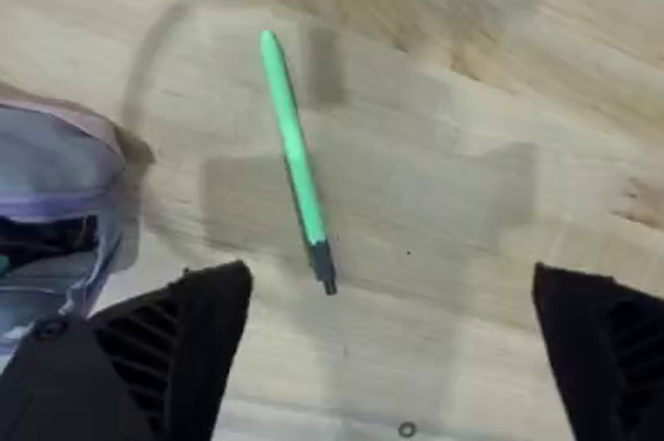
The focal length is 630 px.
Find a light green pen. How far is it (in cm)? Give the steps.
Location: (308, 214)
Opposite edges: (266, 31), (329, 295)
Apparent size = √((329 − 266)² + (295 − 31)²) = 271 px
True size ≈ 14.8 cm
Depth = focal length × true size / apparent size = 630 × 14.8 / 271 = 34.4 cm
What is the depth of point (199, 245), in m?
0.345
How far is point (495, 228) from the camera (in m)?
0.380
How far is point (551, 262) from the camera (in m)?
0.396
